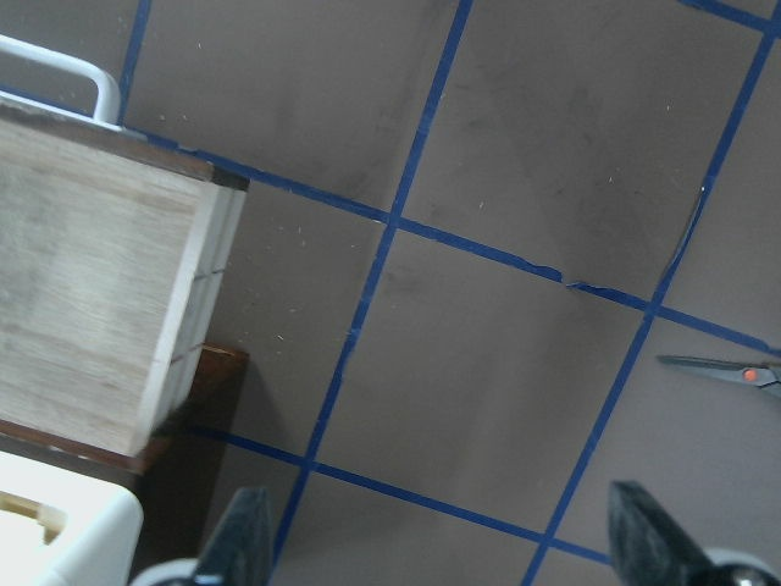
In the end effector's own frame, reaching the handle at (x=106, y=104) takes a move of 7.0 in left, 5.9 in up and 7.0 in forward.
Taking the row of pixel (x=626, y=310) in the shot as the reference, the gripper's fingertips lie below it.
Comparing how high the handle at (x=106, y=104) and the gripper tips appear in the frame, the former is higher.
